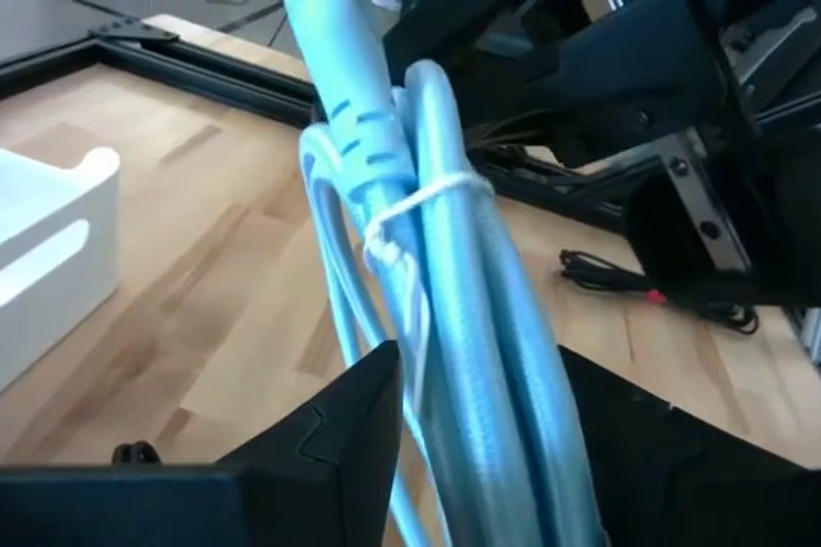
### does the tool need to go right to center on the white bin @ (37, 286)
No

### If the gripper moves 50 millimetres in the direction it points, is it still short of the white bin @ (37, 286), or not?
Yes

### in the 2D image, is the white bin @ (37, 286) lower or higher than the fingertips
Higher

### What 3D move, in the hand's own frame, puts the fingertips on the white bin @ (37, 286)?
191 millimetres to the left, then 25 millimetres down, then 112 millimetres forward

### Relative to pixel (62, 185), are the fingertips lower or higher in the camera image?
Lower

